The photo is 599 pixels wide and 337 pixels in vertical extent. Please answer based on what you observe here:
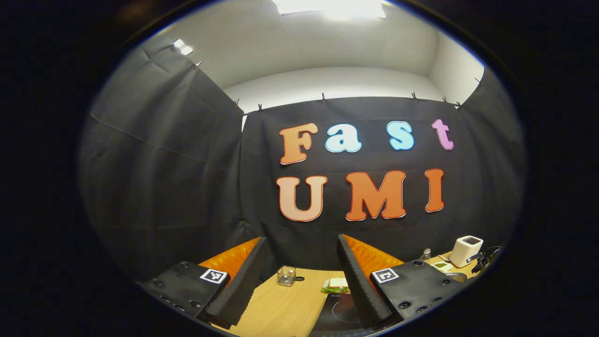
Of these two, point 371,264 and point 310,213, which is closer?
point 371,264

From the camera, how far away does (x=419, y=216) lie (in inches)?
23.27

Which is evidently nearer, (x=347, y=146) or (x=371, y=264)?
(x=371, y=264)

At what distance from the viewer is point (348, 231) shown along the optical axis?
2.373 feet

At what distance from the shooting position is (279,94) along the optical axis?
1955 mm

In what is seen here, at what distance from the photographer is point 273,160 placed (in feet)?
3.159

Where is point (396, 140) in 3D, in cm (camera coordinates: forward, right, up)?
(73.0, 56.8, 19.2)

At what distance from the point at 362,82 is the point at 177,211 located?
2478 mm

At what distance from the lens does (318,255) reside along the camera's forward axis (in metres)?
0.750

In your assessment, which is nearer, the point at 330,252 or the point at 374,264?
the point at 374,264

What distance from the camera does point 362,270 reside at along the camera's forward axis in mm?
74

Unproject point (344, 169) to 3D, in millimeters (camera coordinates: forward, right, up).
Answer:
(799, 252, 0)

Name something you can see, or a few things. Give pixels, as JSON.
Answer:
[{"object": "sandwich", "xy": [334, 284]}]

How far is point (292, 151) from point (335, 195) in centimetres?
39.8

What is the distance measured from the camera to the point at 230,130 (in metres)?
0.942

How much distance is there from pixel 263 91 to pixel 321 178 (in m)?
2.075

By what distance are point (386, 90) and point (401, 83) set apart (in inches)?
15.69

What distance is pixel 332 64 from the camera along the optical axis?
1.922 m
